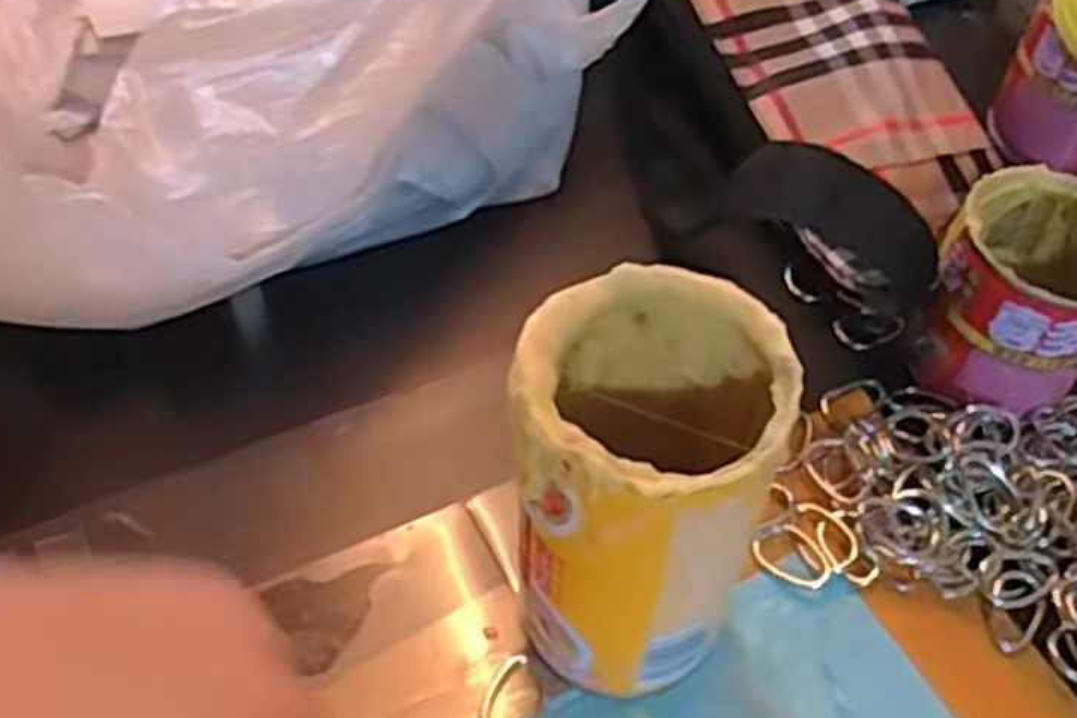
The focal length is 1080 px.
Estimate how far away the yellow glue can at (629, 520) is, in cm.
29.9
